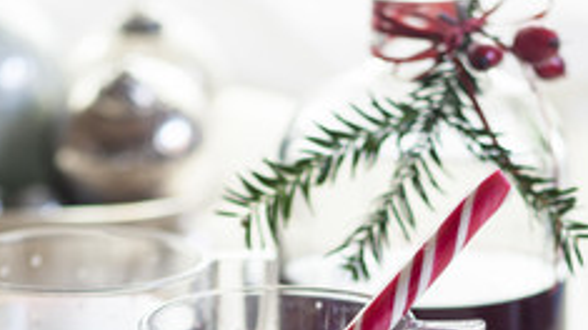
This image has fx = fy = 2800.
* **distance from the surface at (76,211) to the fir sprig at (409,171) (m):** 0.27
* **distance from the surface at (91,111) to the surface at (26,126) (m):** 0.03
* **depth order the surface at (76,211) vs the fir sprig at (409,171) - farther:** surface at (76,211)
